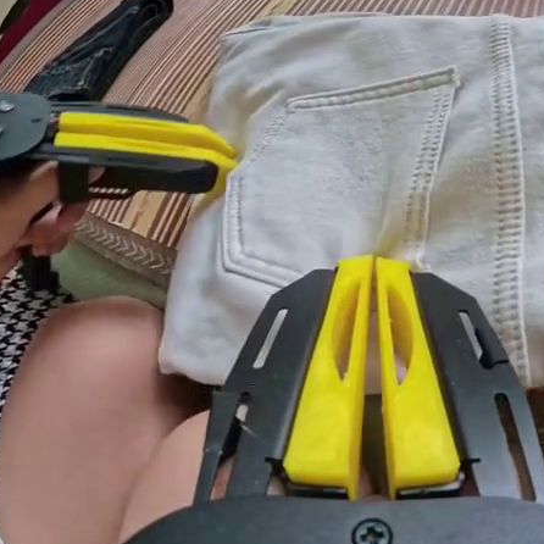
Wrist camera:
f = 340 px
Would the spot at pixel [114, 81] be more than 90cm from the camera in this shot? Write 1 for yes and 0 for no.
0
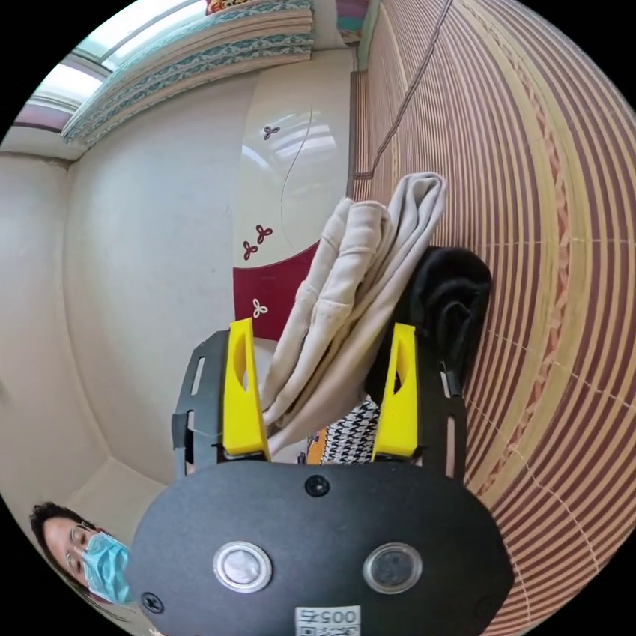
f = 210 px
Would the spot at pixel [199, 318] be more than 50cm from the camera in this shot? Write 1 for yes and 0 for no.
1
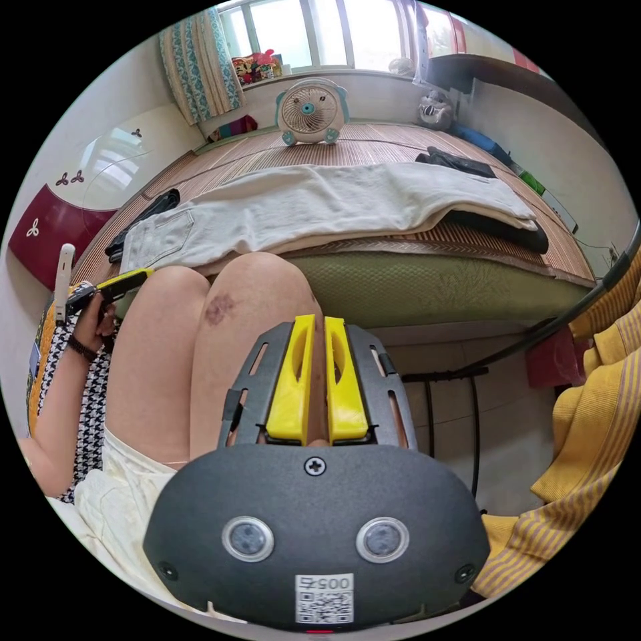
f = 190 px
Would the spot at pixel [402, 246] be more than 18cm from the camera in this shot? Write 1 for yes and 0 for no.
1
